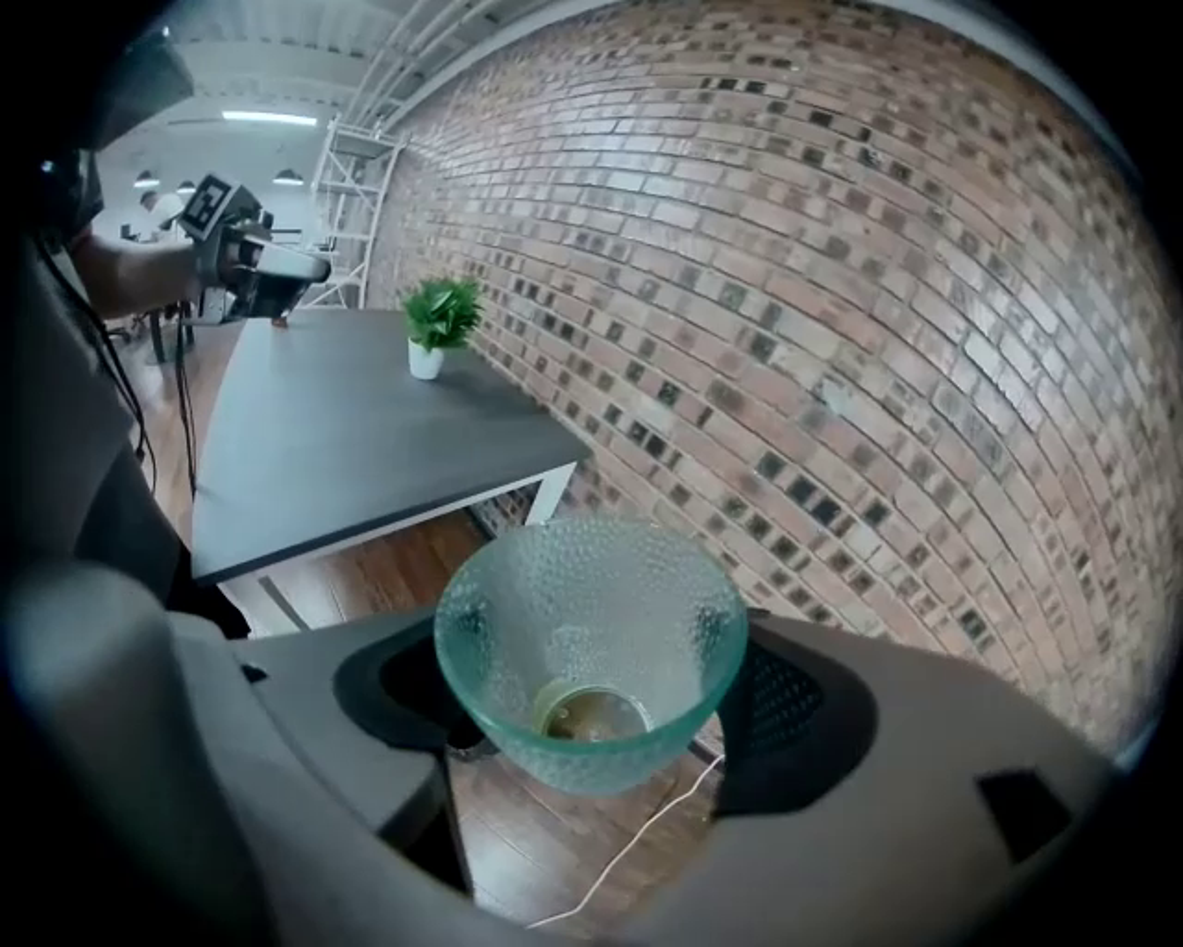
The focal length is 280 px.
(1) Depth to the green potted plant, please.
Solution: 56.8 cm
